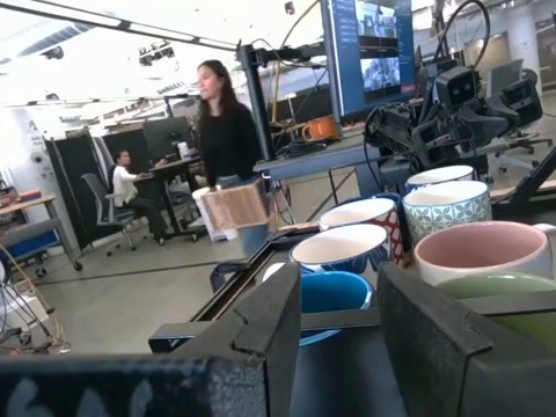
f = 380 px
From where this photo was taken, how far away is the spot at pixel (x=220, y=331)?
~0.066 meters.
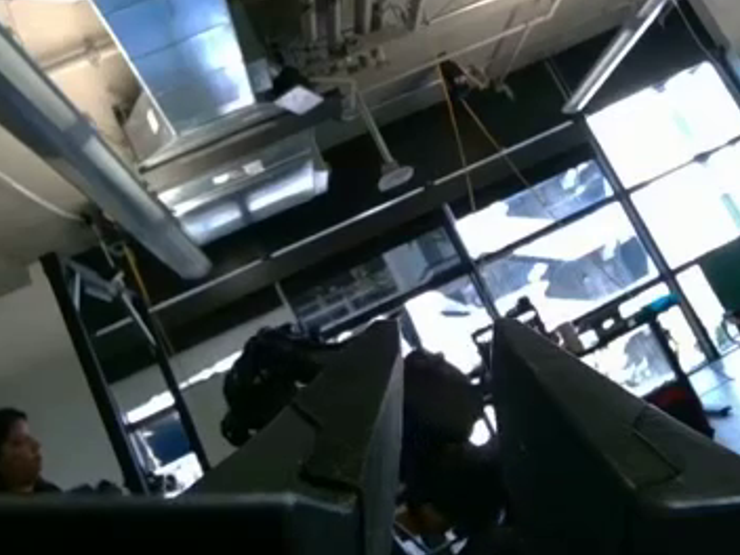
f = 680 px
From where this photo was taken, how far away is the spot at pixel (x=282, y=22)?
~3.192 meters.
